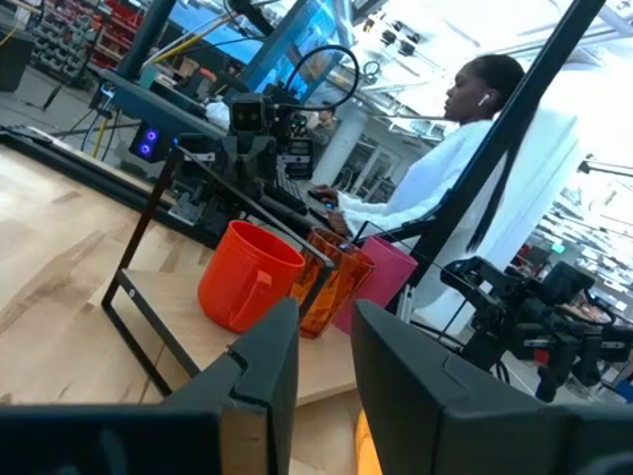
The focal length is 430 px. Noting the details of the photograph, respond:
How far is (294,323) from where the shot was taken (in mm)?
88

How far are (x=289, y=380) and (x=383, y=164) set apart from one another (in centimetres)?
485.5

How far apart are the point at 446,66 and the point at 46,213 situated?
5.214 m

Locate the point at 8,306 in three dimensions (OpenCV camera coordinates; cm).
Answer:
(-24.4, 5.5, 31.9)

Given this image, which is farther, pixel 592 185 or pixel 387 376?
pixel 592 185

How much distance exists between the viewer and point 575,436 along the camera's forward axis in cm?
3.7

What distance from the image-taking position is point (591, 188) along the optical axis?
15.763 ft

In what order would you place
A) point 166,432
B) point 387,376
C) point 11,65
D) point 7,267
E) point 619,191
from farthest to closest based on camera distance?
point 619,191, point 11,65, point 7,267, point 387,376, point 166,432

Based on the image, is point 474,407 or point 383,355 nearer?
point 474,407

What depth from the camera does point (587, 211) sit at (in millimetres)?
4826

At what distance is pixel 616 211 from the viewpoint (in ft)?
15.402

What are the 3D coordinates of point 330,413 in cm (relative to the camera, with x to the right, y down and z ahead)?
(1.3, 17.7, 42.9)

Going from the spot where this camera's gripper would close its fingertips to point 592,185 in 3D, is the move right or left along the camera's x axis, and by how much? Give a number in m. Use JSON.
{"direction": "right", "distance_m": 2.972}

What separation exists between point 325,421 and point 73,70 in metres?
4.435

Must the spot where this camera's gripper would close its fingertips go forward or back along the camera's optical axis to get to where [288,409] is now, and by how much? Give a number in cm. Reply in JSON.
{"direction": "back", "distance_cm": 3.7}

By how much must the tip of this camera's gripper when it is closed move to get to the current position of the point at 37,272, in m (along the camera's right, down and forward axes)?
(-0.259, 0.012, 0.263)

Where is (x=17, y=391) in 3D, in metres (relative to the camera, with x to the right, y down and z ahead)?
(-0.195, 0.100, 0.262)

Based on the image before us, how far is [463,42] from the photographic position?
4904 mm

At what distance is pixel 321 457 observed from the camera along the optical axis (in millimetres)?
368

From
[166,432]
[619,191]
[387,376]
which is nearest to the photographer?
[166,432]

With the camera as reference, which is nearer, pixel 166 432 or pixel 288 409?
pixel 166 432

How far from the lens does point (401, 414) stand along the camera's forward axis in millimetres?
72

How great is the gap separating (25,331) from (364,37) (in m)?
5.314

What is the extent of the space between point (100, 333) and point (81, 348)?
0.028 meters

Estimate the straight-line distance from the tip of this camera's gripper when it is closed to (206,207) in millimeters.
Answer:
615

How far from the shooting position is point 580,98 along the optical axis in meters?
4.377

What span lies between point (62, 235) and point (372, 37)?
16.981 feet
